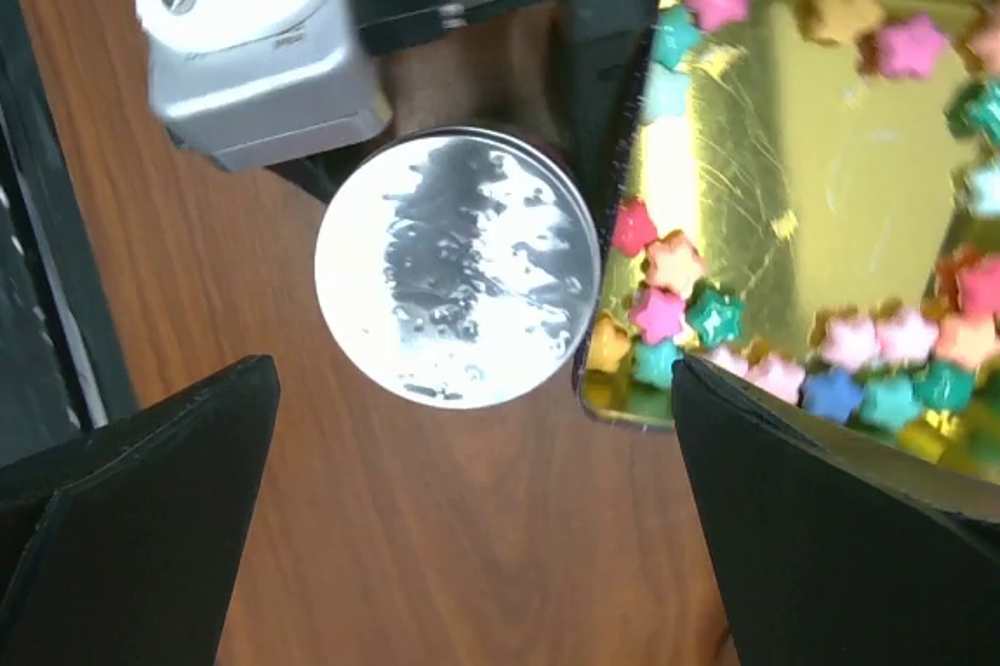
aligned with the dimpled metal lid within 0.5 inches? True or false?
Answer: False.
Please tell me the depth of the gold tin seen at x=807, y=171 as seen from the camera. In inches, please.
Answer: ~10.8 inches.
what sideways move puts the gripper in line with the gold tin seen at x=807, y=171 (inches)?
Answer: Right by 5.3 inches.
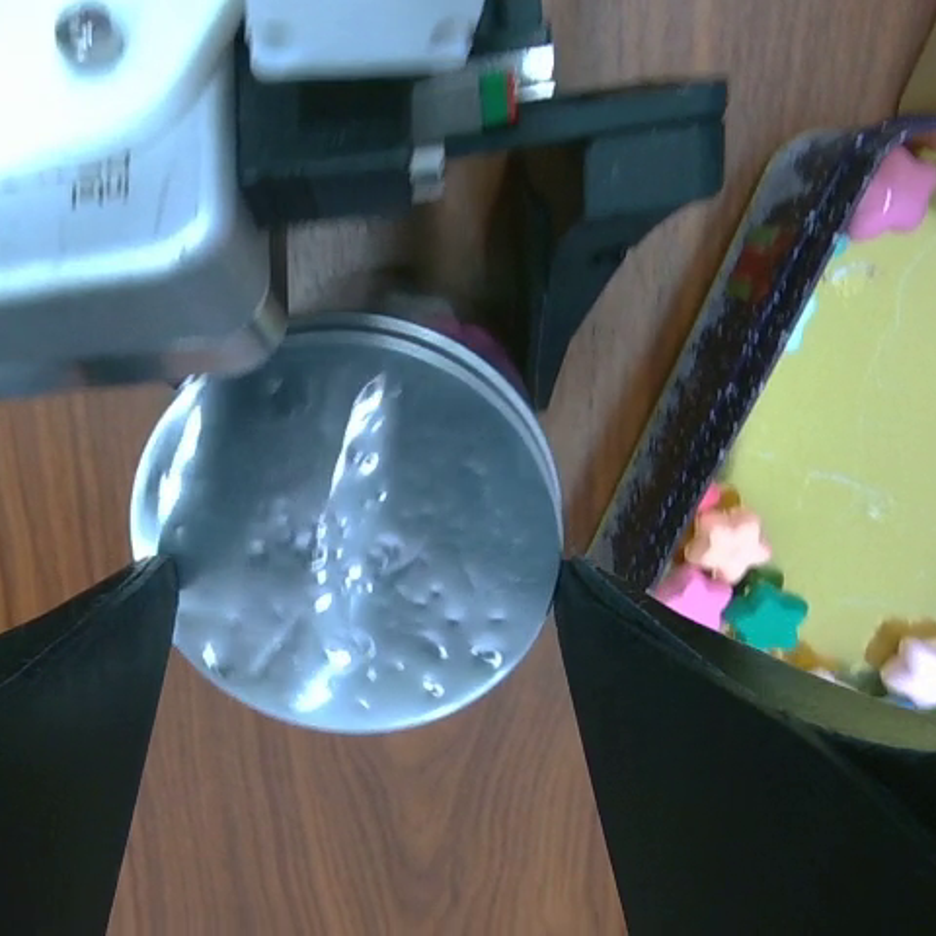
aligned with the dimpled metal lid within 0.9 inches? True or false?
Answer: True.
Please tell me the depth of the dimpled metal lid as seen from the camera. In inches, please.
Answer: ~5.7 inches.
